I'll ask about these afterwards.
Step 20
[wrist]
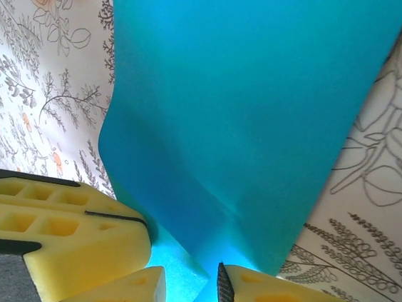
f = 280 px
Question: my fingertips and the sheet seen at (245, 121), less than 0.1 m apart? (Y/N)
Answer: Y.

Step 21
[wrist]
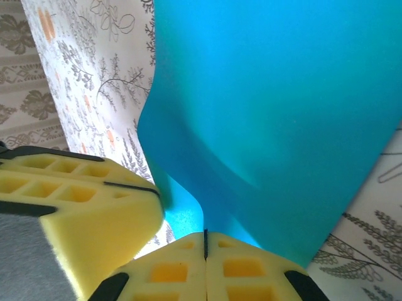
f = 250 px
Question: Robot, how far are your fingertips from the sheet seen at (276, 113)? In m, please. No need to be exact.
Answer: The gap is 0.06 m.

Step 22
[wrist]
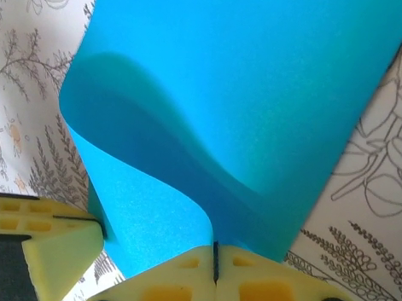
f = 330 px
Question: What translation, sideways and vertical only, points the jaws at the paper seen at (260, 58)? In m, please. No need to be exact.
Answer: Jog 0.01 m right and 0.05 m up.

